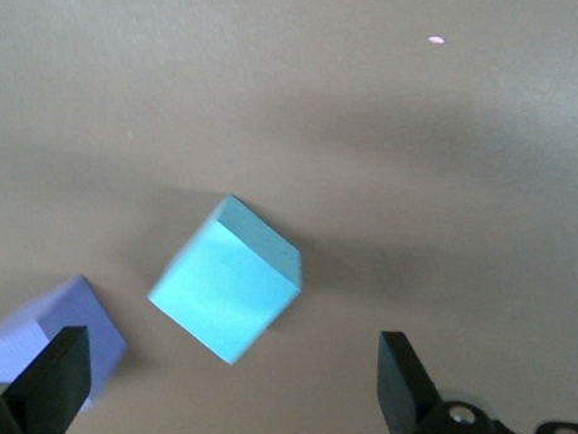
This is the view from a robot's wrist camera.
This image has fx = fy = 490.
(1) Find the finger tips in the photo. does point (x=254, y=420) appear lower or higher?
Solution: Lower
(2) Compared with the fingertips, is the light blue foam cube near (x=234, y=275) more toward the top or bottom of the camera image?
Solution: Top
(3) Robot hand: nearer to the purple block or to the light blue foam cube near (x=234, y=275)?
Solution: The light blue foam cube
